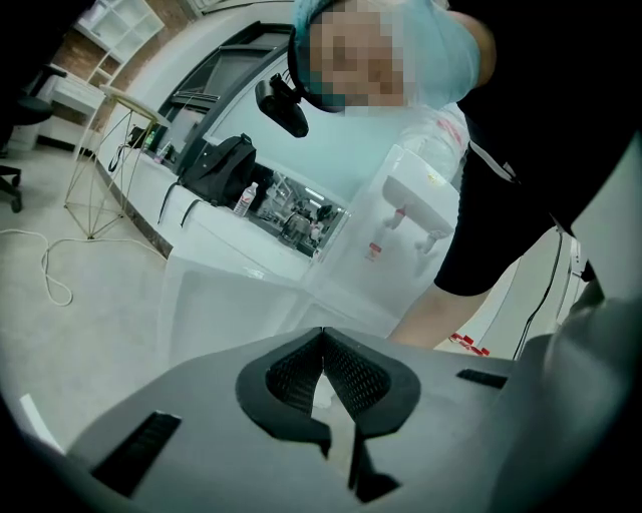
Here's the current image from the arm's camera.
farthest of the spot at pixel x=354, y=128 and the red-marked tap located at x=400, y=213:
the spot at pixel x=354, y=128
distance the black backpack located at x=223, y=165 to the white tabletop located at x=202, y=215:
33.6 cm
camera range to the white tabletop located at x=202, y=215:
68.4 cm
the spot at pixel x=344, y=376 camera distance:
7.9 cm
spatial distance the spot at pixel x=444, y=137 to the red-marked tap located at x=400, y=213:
35.6 cm
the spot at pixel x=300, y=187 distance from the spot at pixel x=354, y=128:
64.3 cm
